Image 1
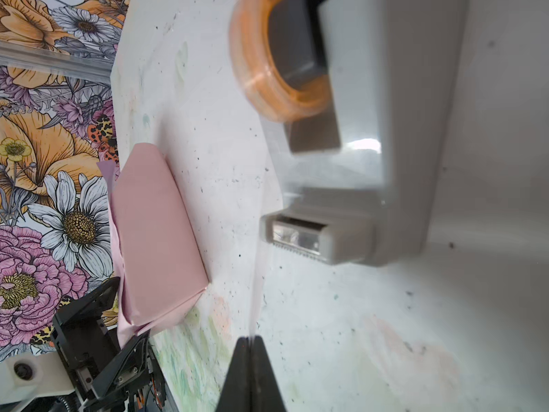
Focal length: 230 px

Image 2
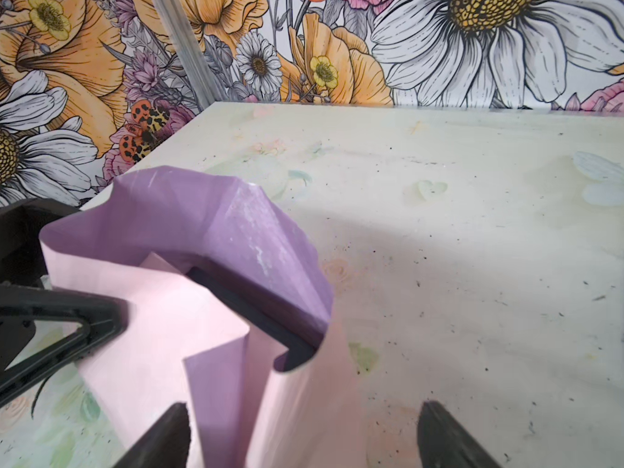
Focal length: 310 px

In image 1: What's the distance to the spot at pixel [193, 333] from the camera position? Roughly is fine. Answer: Roughly 12 in.
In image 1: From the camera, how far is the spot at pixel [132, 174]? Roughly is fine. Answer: Roughly 10 in.
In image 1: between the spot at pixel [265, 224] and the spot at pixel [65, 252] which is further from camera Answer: The spot at pixel [65, 252].
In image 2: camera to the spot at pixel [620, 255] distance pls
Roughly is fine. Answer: Roughly 11 in.
